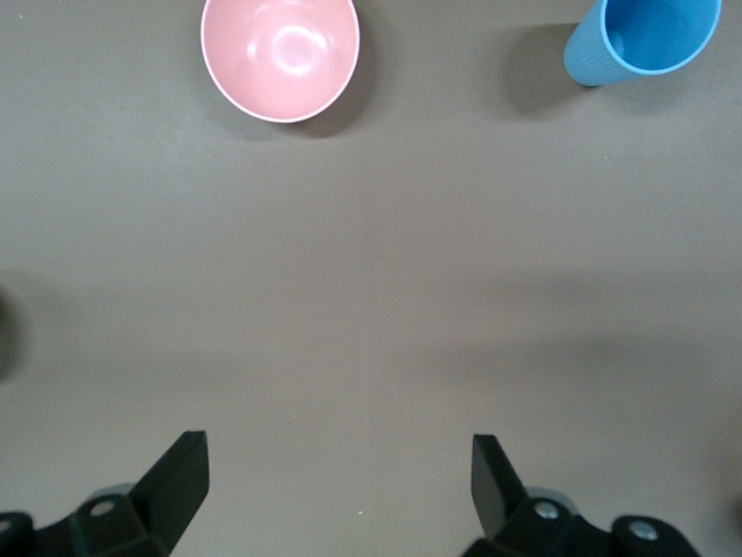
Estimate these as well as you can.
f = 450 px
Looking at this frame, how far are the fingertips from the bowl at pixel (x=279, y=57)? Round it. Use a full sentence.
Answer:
The bowl at pixel (x=279, y=57) is located 15 in from the end effector's fingertips.
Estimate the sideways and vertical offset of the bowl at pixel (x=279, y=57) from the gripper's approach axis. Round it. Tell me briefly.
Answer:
Move 3 in left and 9 in up.
